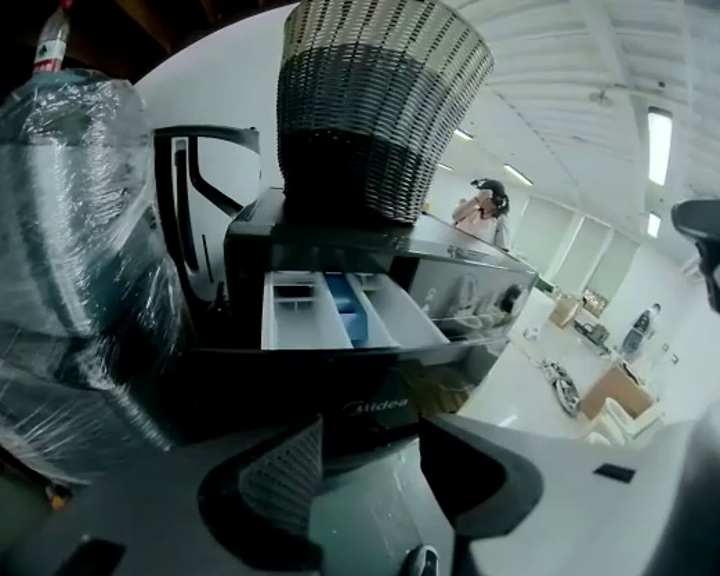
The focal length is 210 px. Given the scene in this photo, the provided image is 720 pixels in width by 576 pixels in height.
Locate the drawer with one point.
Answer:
[335, 310]

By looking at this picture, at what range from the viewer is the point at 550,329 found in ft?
9.38

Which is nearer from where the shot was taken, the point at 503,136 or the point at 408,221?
the point at 408,221

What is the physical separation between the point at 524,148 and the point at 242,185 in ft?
14.72

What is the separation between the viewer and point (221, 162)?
756 mm

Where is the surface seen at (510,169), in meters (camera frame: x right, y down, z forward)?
(3.339, -2.786, 3.781)

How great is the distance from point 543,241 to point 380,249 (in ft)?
20.54

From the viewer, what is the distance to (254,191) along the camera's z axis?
94.9 cm

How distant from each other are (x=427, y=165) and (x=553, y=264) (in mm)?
5863

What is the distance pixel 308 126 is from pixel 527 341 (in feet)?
10.68

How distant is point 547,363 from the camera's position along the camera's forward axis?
1937 millimetres

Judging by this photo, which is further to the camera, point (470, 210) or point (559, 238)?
point (559, 238)

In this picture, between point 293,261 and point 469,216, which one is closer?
point 293,261

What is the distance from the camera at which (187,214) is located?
75.4 centimetres

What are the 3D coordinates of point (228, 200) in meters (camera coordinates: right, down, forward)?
(-0.597, -0.407, 0.847)

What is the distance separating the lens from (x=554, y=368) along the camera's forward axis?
1886 millimetres

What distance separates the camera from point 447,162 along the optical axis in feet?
14.85

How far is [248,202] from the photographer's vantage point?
0.93 meters
